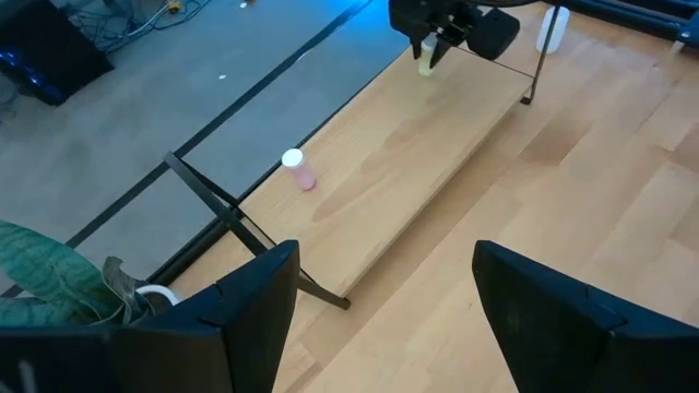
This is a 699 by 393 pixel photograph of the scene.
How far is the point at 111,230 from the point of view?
5.681ft

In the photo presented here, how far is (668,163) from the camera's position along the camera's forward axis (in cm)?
44.2

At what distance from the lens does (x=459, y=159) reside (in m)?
0.454

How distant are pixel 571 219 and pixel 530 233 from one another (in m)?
0.053

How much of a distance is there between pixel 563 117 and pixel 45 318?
0.647 meters

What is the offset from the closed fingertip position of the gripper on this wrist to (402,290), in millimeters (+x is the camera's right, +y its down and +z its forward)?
(51, 93, 324)

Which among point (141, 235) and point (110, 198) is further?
point (110, 198)

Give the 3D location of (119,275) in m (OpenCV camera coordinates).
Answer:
(-0.217, 0.070, 0.325)

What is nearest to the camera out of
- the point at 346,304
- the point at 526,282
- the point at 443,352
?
the point at 526,282

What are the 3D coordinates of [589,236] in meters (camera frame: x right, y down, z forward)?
(0.283, 0.044, 0.419)

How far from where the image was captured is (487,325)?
0.395 metres

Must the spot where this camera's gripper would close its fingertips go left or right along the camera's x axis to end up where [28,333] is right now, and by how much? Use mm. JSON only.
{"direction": "left", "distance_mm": 43}

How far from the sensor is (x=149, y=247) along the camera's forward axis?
5.354ft

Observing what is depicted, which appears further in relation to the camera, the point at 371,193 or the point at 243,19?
the point at 243,19

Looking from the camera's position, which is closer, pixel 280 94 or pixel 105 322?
pixel 105 322

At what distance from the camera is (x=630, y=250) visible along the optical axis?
402 millimetres

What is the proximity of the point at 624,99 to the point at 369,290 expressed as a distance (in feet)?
1.477

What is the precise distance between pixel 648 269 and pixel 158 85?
2.587 metres

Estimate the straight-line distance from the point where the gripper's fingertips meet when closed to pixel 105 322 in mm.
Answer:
316

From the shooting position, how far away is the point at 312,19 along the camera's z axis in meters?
2.254

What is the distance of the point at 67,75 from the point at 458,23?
2.963m

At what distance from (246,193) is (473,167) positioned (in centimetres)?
33.1

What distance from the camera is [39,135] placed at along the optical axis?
2.272 metres

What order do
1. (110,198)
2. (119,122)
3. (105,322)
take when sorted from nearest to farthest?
1. (105,322)
2. (110,198)
3. (119,122)

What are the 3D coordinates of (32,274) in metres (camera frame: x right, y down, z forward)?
(-0.291, 0.068, 0.317)

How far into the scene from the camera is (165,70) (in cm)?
233.7

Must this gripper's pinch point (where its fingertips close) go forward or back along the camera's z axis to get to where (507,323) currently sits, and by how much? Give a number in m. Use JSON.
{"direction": "back", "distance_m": 0.023}
